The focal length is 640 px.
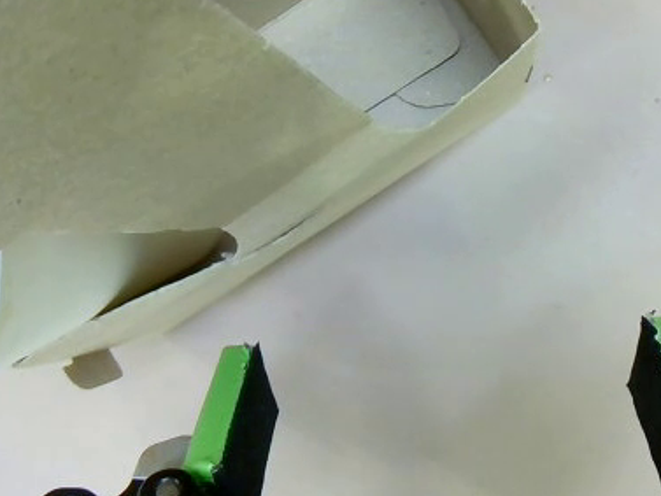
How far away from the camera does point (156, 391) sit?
0.272 metres

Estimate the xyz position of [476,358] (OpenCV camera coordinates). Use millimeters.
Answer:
(54, 42, 234)

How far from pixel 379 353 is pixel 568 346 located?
72 millimetres

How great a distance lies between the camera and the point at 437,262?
23.7cm

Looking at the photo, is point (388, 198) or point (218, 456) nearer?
point (218, 456)

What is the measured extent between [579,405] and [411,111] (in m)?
0.130

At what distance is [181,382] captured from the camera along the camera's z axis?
10.57 inches

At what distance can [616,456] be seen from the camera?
0.221m

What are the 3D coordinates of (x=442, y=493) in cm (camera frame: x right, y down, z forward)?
(4.2, 9.9, 24.0)

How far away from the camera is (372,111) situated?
24.2 centimetres

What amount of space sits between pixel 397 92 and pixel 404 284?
0.243 feet

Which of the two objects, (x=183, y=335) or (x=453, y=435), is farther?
(x=183, y=335)

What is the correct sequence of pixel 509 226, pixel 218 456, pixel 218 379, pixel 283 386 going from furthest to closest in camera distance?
1. pixel 283 386
2. pixel 509 226
3. pixel 218 379
4. pixel 218 456

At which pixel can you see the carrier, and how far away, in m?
(379, 67), 0.240 m

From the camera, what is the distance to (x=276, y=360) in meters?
0.256

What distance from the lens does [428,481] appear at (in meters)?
0.241

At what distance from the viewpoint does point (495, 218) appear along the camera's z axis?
0.757 feet

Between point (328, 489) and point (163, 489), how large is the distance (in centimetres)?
16.9
